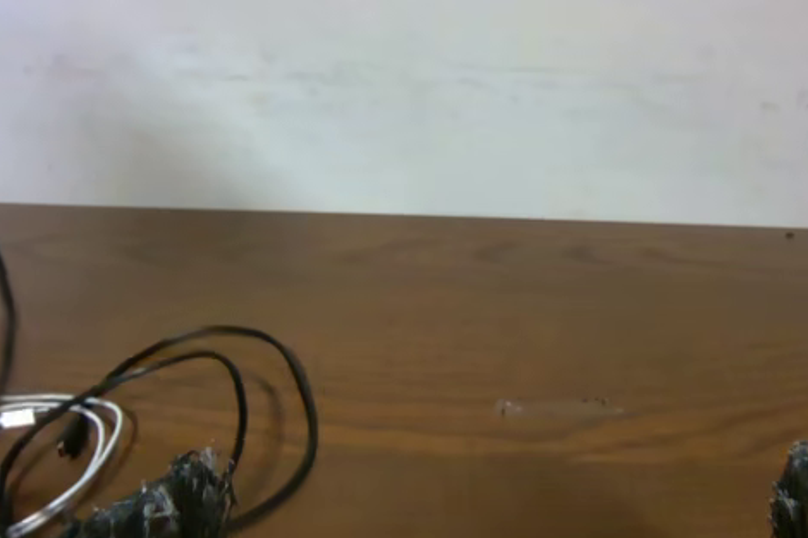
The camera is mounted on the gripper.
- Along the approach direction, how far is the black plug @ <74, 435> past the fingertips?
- 0.189 m
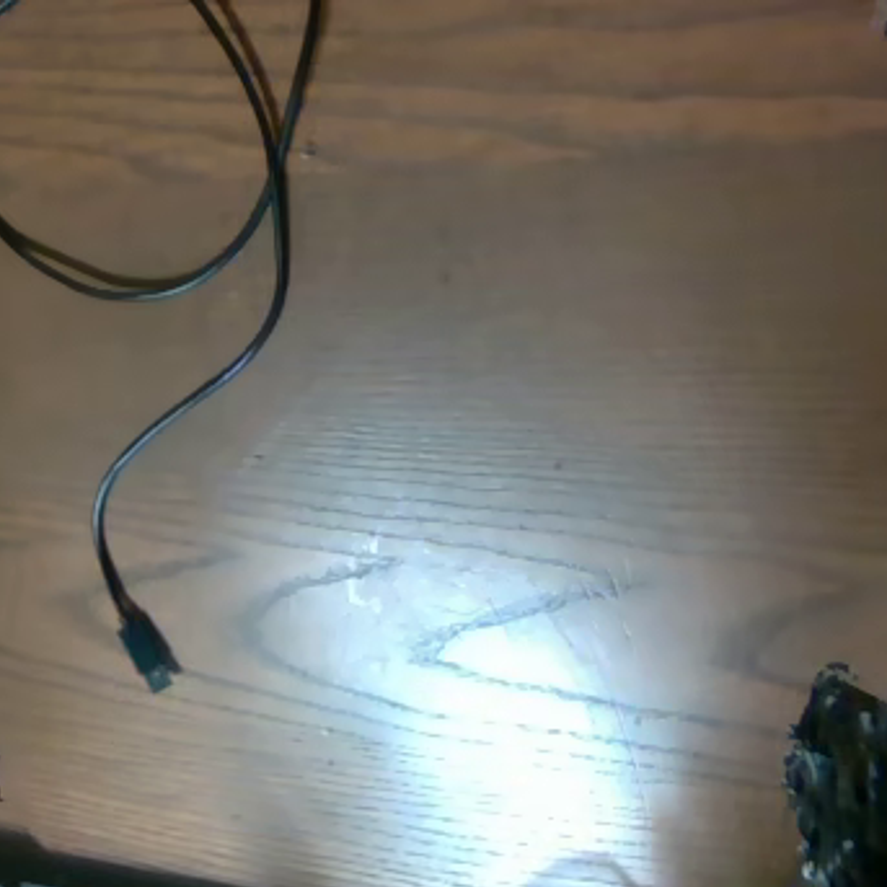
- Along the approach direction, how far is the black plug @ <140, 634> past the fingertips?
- 0.293 m
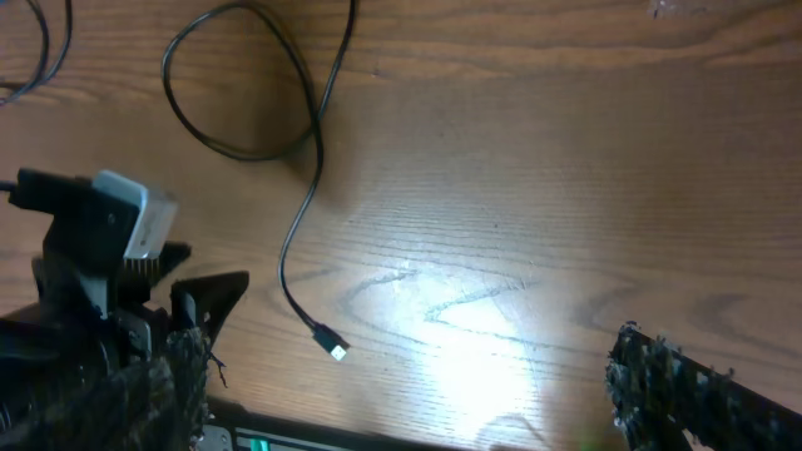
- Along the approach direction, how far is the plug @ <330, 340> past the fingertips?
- 0.280 m
